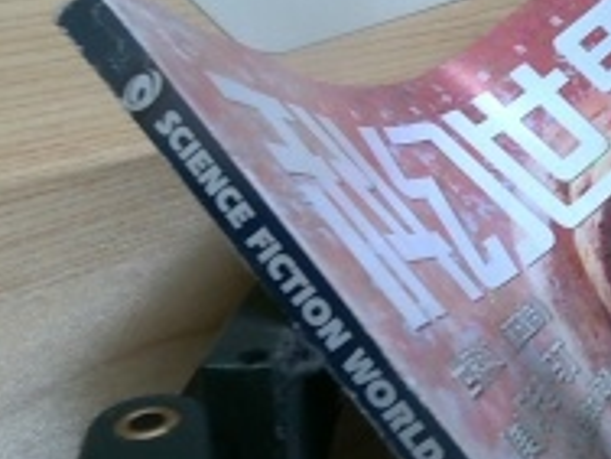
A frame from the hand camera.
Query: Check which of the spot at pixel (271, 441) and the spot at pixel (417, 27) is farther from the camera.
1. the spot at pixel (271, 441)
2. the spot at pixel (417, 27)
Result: 2.
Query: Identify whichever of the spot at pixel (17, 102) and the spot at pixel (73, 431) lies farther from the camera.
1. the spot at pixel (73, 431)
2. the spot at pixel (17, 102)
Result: 2.
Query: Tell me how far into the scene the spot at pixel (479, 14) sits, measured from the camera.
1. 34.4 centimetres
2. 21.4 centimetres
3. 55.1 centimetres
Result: 2.
